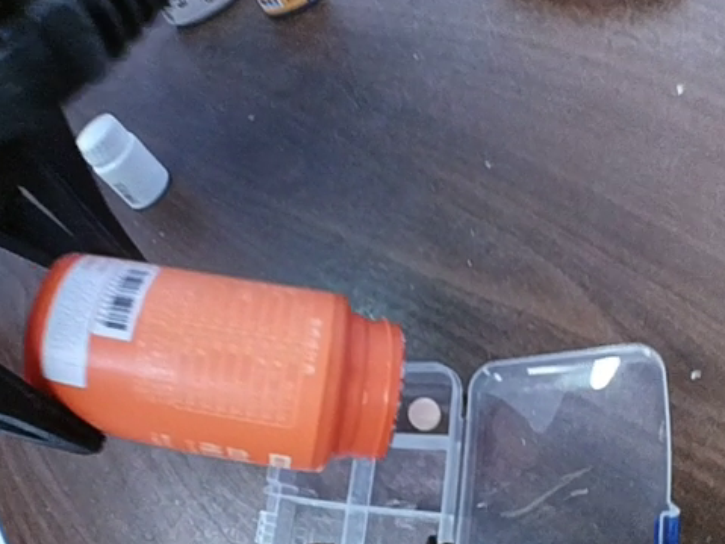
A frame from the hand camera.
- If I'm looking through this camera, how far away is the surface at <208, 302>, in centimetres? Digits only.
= 12.6
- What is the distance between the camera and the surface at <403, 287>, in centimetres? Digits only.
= 21.3
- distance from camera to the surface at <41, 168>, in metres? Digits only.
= 0.125
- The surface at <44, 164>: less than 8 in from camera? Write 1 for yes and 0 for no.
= 1
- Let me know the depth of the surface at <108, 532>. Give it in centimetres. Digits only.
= 19.6
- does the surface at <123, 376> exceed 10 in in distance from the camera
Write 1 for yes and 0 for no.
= 0
